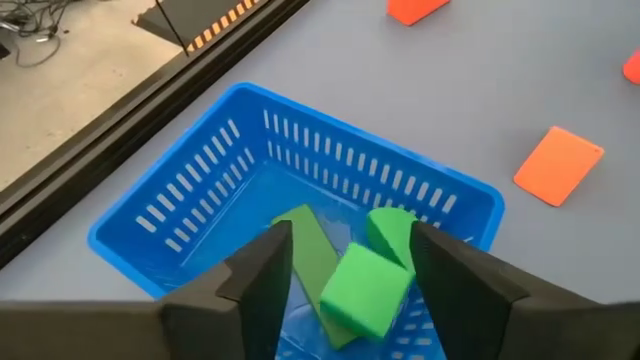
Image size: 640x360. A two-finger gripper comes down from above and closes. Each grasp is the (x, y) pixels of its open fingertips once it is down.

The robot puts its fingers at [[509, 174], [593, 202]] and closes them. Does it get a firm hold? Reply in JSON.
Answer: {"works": false, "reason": "slips"}

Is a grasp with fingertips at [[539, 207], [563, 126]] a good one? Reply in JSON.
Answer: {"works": false, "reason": "slips"}

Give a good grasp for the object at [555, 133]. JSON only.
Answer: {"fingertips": [[510, 149], [592, 196]]}

